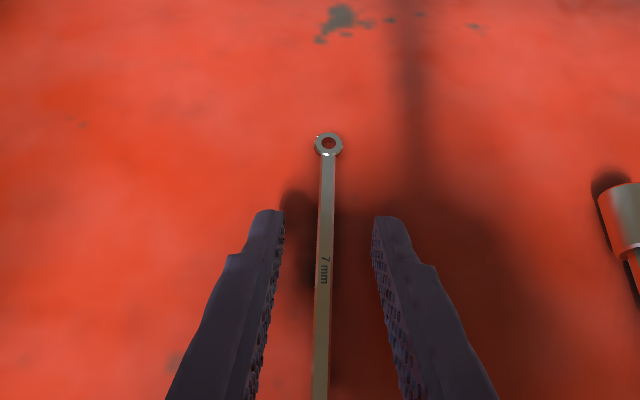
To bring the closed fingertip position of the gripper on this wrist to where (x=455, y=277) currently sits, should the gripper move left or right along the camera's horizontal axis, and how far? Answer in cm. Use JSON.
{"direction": "right", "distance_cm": 5.6}

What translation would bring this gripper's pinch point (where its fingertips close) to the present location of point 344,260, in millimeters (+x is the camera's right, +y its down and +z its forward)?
(8, 14, 18)

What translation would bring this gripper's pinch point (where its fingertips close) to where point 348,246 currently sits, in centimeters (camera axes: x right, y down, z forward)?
(1.0, 0.8, 2.2)

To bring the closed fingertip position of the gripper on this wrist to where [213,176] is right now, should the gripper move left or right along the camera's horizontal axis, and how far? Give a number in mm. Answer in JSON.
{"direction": "left", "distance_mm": 55}

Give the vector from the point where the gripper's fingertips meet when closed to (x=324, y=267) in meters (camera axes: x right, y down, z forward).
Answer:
(-0.001, 0.016, 0.012)

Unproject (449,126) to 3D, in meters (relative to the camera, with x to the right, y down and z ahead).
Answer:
(0.069, -0.039, 0.225)

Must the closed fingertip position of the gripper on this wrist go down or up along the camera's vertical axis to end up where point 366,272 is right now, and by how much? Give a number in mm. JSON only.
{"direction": "down", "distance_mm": 19}

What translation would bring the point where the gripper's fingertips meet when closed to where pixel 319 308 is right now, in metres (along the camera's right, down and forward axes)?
(-0.003, 0.031, 0.004)

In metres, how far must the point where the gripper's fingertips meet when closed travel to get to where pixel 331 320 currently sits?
0.04

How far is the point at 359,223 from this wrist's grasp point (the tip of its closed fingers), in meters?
0.03

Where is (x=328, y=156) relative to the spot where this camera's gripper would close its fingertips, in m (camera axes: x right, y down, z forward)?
(0.001, -0.034, 0.040)

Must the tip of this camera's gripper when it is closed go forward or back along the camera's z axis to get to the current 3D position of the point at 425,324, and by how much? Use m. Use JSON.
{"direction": "back", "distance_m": 0.066}

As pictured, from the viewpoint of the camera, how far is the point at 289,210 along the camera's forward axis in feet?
0.65

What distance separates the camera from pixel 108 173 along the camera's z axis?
0.662 ft

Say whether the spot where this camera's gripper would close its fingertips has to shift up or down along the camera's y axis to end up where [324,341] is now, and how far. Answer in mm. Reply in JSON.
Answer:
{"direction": "down", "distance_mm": 43}

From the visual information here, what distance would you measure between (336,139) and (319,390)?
0.12m

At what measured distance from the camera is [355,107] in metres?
0.23

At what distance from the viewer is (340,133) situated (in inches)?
8.64
